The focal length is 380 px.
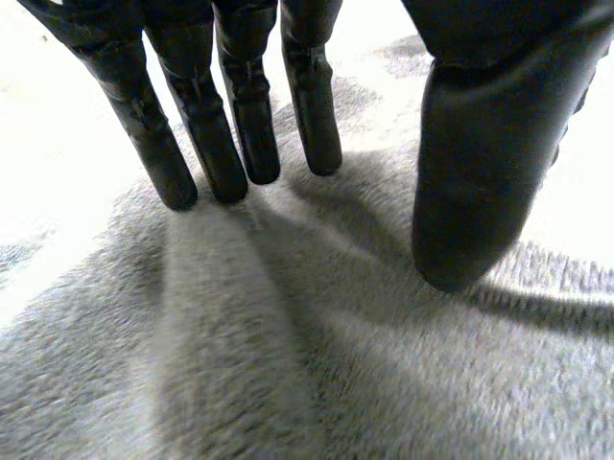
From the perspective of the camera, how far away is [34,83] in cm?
53.7

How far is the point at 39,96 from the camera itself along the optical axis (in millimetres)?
545

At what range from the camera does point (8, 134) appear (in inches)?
21.08

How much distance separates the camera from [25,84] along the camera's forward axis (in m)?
0.532

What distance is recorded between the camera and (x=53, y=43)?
0.538 meters

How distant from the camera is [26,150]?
553 mm
